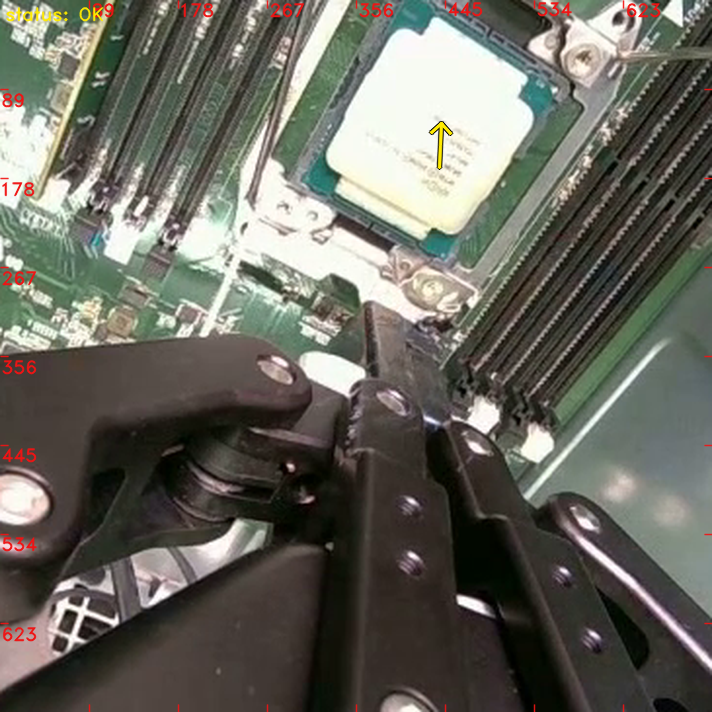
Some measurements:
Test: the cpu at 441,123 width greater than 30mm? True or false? True.
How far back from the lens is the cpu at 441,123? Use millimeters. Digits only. 195
